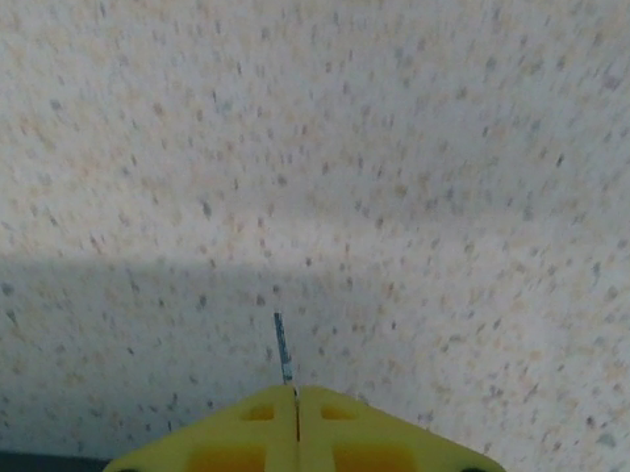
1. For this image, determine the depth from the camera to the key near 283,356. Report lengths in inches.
About 6.8 inches
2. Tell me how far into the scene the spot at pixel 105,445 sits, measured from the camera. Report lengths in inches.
About 6.8 inches
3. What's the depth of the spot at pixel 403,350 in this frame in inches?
About 6.8 inches
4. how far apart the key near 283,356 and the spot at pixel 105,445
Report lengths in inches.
About 2.7 inches
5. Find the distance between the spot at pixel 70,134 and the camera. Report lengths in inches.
About 7.3 inches
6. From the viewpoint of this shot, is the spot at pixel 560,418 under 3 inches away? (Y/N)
N
